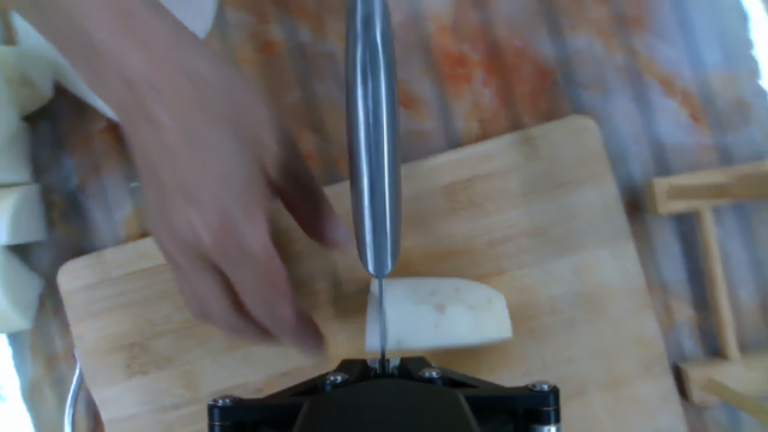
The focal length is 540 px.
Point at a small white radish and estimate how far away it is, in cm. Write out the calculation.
Pixel: (22, 210)
Edge pixels: (23, 186), (23, 243)
Size in the image = 243 - 186 = 57 px
Actual size ≈ 3.4 cm
Depth = focal length × actual size / size in the image = 540 × 3.4 / 57 = 32.2 cm
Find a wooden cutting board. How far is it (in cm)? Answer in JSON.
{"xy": [516, 226], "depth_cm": 32.6}
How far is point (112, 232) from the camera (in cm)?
34.5
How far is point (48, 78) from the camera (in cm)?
31.8
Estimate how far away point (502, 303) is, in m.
0.27
